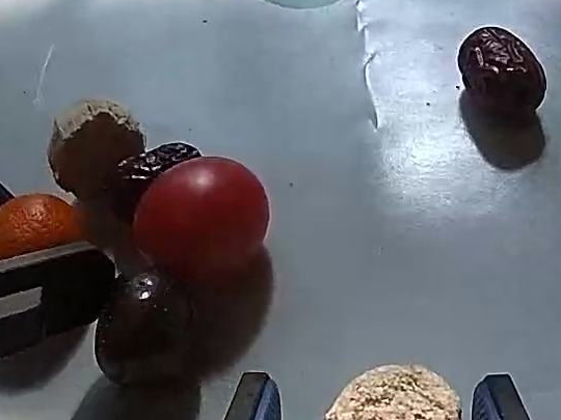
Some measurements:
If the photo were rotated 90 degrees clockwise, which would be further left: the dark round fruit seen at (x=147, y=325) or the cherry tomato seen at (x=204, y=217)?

The dark round fruit.

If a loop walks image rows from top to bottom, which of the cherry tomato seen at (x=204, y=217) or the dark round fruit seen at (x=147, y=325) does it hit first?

The cherry tomato.

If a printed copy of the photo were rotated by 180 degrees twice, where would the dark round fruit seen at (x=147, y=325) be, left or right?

Left.

